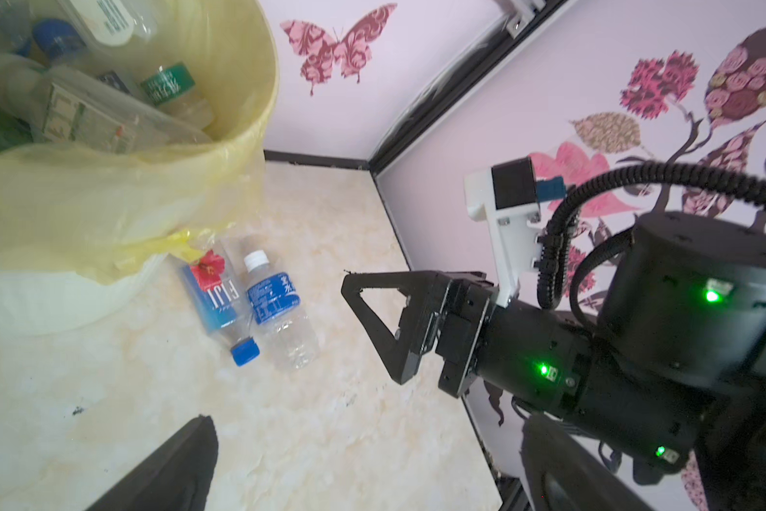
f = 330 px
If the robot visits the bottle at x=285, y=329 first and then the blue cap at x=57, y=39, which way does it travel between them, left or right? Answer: left
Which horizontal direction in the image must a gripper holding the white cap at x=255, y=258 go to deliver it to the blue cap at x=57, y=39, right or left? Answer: left
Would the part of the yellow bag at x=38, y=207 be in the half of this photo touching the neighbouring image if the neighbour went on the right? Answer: no
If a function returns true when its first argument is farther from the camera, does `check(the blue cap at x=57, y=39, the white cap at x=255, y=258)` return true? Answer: no
